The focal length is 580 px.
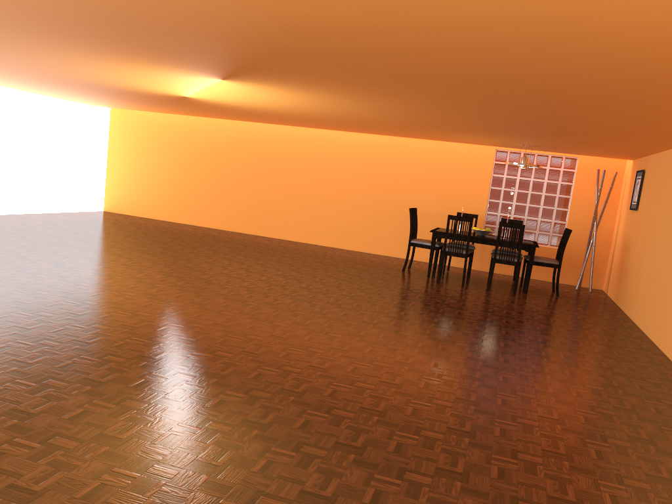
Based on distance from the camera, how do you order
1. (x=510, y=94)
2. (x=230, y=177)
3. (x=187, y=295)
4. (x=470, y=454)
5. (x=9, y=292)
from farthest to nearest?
(x=230, y=177)
(x=187, y=295)
(x=9, y=292)
(x=510, y=94)
(x=470, y=454)

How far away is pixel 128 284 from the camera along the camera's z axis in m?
4.80

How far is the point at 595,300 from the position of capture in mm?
6919

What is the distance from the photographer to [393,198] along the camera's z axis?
8.54m

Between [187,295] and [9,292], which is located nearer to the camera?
[9,292]

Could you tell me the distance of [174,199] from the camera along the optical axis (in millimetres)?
9586

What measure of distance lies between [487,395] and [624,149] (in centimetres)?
398

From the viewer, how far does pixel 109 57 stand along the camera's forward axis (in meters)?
4.07

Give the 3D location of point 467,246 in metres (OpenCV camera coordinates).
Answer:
(1.52, -0.06, 6.71)

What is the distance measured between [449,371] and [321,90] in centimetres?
230

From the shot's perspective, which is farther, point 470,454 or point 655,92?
point 655,92

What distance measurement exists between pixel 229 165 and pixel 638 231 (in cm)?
589

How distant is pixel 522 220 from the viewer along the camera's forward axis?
7.58m

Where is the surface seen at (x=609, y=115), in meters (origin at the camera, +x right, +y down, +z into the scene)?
(1.84, -0.92, 3.92)

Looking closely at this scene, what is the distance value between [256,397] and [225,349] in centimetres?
72

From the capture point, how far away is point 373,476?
2187 millimetres

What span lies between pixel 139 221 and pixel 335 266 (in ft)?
12.4

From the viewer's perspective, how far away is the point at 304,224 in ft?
29.5

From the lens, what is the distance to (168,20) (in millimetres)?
2715

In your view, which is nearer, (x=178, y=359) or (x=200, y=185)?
(x=178, y=359)

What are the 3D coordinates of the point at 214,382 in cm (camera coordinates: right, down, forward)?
(-61, 65, 292)

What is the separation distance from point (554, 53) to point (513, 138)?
3.93 m

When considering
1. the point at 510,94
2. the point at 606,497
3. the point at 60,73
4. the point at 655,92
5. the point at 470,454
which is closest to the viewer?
the point at 606,497
